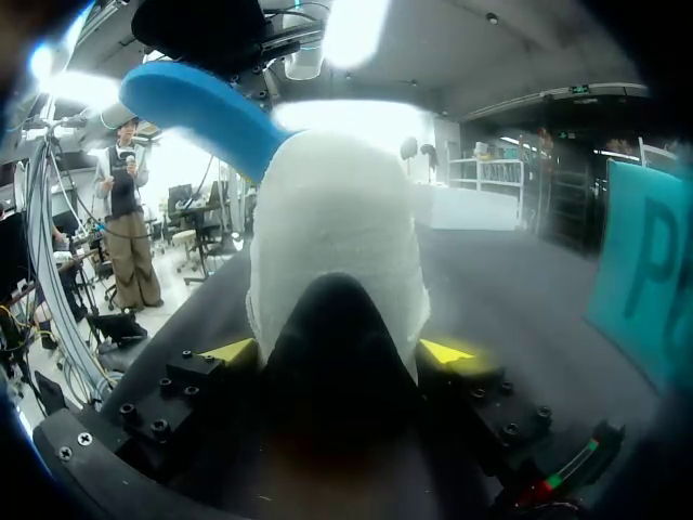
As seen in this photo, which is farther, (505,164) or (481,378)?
(505,164)

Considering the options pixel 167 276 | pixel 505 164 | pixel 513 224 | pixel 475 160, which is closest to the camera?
pixel 513 224

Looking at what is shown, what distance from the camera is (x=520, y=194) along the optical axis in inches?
101.20

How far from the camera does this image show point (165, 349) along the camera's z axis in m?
0.128

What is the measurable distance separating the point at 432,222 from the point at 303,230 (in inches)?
18.64

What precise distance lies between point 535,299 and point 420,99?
5.742m

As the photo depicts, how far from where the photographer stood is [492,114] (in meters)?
3.229

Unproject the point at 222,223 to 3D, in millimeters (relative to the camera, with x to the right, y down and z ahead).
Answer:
(-1209, -403, 2123)

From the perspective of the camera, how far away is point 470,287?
210 millimetres

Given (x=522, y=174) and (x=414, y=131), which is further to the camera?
(x=414, y=131)

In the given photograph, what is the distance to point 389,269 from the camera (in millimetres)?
88

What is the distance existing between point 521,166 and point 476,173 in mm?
1570

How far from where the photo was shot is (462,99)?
132.97 inches

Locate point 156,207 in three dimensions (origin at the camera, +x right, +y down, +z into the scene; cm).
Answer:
(-413.4, -124.7, 383.1)

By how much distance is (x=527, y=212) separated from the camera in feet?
8.269

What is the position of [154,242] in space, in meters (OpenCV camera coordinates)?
(-4.153, -0.462, 3.875)

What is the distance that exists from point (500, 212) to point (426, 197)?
8.66 inches

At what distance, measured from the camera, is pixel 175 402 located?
49 mm

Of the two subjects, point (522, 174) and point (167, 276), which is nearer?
point (167, 276)

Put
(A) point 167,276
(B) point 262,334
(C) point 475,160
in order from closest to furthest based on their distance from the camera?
(B) point 262,334, (A) point 167,276, (C) point 475,160

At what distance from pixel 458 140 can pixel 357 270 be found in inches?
239.40

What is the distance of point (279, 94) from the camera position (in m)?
3.765

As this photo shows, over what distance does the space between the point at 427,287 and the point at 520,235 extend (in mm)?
446
